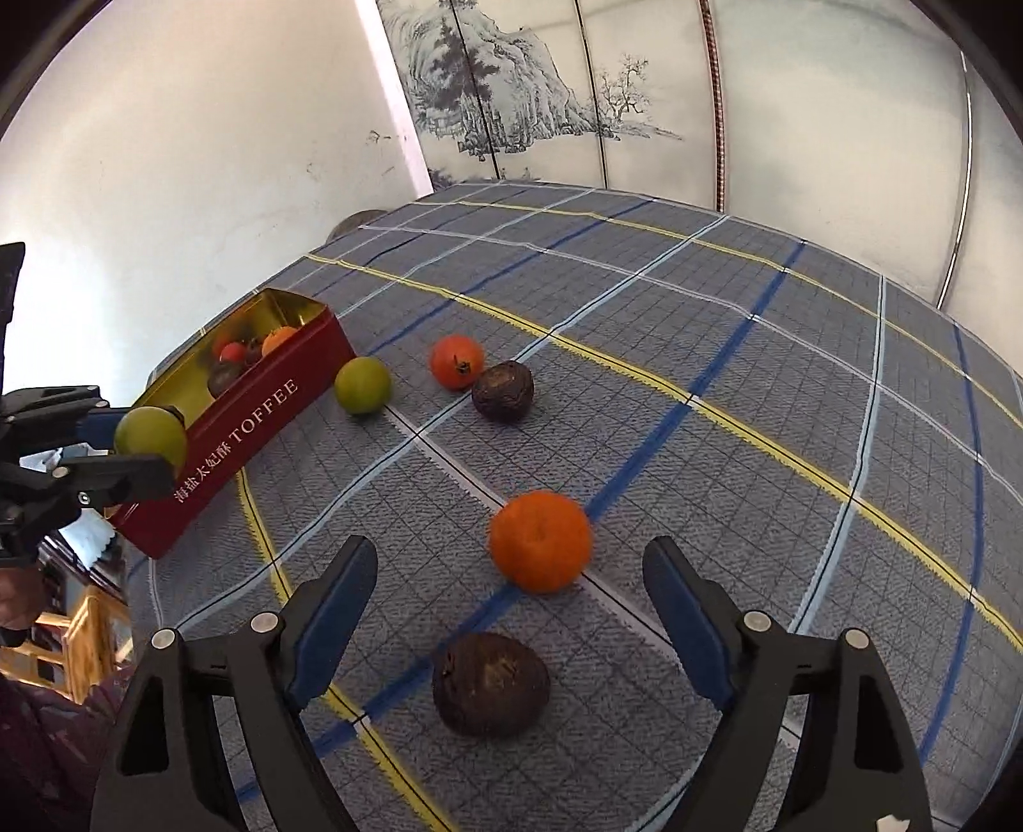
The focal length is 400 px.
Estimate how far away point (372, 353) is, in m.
0.285
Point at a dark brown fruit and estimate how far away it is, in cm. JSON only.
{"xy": [491, 686], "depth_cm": 10.4}
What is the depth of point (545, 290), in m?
0.299
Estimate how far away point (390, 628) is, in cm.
14.6
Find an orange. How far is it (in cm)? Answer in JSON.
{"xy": [541, 536], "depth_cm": 13.5}
